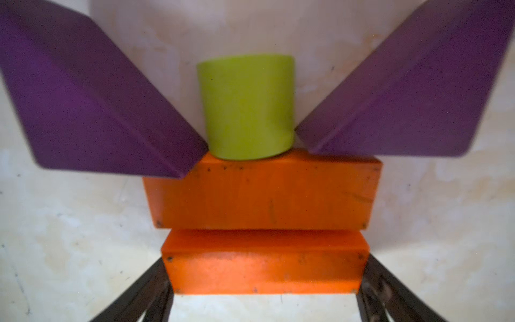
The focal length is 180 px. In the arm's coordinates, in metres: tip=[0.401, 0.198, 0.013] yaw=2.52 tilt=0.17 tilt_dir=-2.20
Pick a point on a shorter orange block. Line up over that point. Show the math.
Shorter orange block: pixel (265, 267)
Spot straight below the gripper: (259, 262)
Error right in the picture ≈ 0.002 m
Error up in the picture ≈ 0.011 m, ignoring height (the point only appears below the landing spot because of the viewpoint)
Picture right, in the arm's axes = (cos(yaw), sin(yaw)) = (cos(2.52), sin(2.52)) = (-0.813, 0.582)
Picture up, in the arm's axes = (-sin(yaw), cos(yaw)) = (-0.582, -0.813)
Move = error right × picture right + error up × picture up = 0.002 × (-0.813, 0.582) + 0.011 × (-0.582, -0.813) = (-0.008, -0.008) m
Goal = tip + move = (0.401, 0.198) + (-0.008, -0.008) = (0.393, 0.190) m
Length of the move = √((-0.008)² + (-0.008)²) = 0.011 m
Lined up to begin with (within 0.02 m)? 0.011 < 0.02, so yes
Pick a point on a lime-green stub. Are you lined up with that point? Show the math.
Lime-green stub: pixel (246, 106)
Spot straight below the gripper: (259, 262)
Error right in the picture ≈ -0.004 m
Error up in the picture ≈ 0.075 m
Picture right, in the arm's axes = (cos(yaw), sin(yaw)) = (cos(2.52), sin(2.52)) = (-0.813, 0.582)
Picture up, in the arm's axes = (-sin(yaw), cos(yaw)) = (-0.582, -0.813)
Move = error right × picture right + error up × picture up = -0.004 × (-0.813, 0.582) + 0.075 × (-0.582, -0.813) = (-0.040, -0.063) m
Goal = tip + move = (0.401, 0.198) + (-0.040, -0.063) = (0.361, 0.135) m
Length of the move = √((-0.040)² + (-0.063)²) = 0.075 m
Lined up (within 0.02 m)? 0.075 ≥ 0.02, so no
